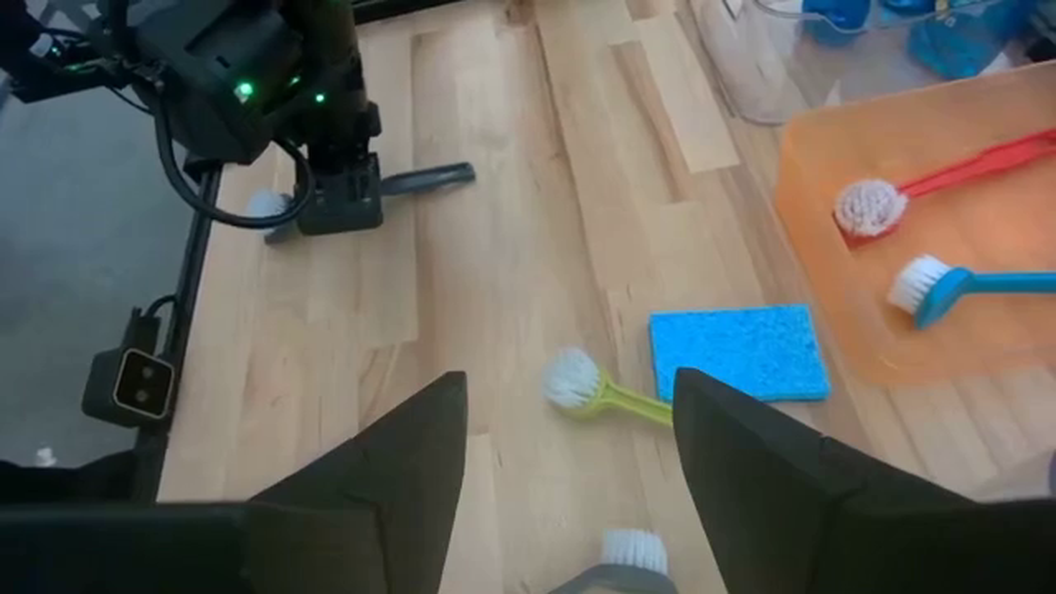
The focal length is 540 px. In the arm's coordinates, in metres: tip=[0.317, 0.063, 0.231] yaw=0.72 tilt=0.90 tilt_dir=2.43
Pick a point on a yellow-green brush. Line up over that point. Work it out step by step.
Yellow-green brush: at (619, 396)
Going straight down, the gripper lands at: (611, 531)
Gap right in the image ≈ 0.011 m
Gap up in the image ≈ 0.078 m
Image right, in the arm's axes = (cos(yaw), sin(yaw)) = (cos(0.72), sin(0.72)) = (0.752, 0.659)
Image up, in the arm's axes = (-sin(yaw), cos(yaw)) = (-0.659, 0.752)
Move = gap right * image right + gap up * image up = 0.011 * (0.752, 0.659) + 0.078 * (-0.659, 0.752) = (-0.043, 0.066) m
Goal = tip + move = (0.317, 0.063) + (-0.043, 0.066) = (0.274, 0.129) m
Length of the move = sqrt((-0.043)^2 + 0.066^2) = 0.079 m
Lined up before the move (within 0.02 m)? 0.079 >= 0.02, so no
